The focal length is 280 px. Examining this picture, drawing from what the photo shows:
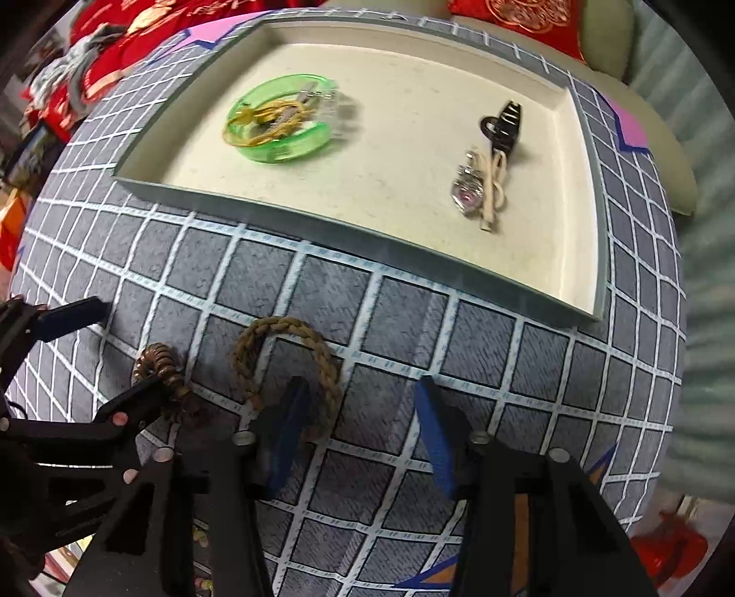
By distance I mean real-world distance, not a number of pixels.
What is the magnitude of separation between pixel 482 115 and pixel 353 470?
0.23m

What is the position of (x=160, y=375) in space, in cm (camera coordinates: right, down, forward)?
(-9.4, 2.9, 10.7)

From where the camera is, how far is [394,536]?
4.34 inches

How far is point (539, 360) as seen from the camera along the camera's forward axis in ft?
0.41

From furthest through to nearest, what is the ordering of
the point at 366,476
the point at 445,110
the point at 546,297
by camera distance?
the point at 445,110
the point at 366,476
the point at 546,297

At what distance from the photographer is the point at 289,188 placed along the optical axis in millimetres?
138

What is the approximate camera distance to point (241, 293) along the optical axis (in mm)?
131

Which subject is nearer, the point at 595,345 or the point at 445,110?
the point at 595,345

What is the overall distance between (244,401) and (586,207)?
21.5cm

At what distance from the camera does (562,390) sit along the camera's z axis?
0.12 meters

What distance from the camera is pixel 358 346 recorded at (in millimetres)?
127

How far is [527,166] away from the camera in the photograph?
0.470ft

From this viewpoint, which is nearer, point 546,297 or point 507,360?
point 546,297

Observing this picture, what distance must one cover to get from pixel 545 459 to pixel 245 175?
189 millimetres

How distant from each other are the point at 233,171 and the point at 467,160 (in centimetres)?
13.9

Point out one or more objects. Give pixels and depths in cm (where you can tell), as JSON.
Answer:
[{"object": "braided rope bracelet", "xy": [287, 363]}, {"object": "tray", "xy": [593, 230], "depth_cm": 11.0}]

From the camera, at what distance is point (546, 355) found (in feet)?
0.41

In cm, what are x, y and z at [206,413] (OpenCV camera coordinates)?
(-7.7, 5.0, 12.1)
